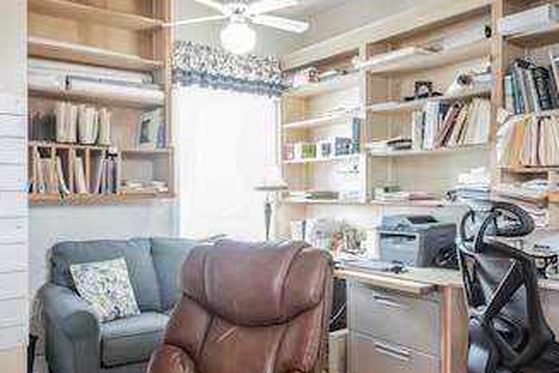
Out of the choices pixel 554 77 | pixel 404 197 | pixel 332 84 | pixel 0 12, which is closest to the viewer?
pixel 0 12

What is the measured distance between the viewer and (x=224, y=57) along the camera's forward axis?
4.36 m

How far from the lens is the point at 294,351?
1476mm

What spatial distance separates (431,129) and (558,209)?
0.90 metres

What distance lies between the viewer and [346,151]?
4116 millimetres

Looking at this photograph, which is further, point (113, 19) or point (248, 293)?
point (113, 19)

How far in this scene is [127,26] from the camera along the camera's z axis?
395 centimetres

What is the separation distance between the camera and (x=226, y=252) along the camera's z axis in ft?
5.60

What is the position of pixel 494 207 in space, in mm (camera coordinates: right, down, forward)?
(935, 92, 2377)

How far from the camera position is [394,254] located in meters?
3.46

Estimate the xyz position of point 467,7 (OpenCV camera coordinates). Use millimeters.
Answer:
(1103, -1046, 3215)

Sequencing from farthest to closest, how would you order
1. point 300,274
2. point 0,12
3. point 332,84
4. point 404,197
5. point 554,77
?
point 332,84 → point 404,197 → point 554,77 → point 0,12 → point 300,274

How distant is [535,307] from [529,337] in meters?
0.14

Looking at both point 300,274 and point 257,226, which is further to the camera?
point 257,226

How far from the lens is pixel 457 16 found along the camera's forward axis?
11.1 ft

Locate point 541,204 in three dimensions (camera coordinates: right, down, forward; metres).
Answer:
(1.37, 0.09, 2.87)

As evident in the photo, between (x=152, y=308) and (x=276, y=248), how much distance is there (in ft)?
7.28

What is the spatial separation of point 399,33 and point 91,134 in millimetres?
2124

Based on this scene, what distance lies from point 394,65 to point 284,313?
2596 mm

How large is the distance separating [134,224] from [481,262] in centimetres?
256

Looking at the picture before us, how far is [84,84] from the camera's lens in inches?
141

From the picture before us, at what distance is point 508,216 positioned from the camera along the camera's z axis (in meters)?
2.82

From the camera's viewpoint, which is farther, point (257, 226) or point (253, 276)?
point (257, 226)
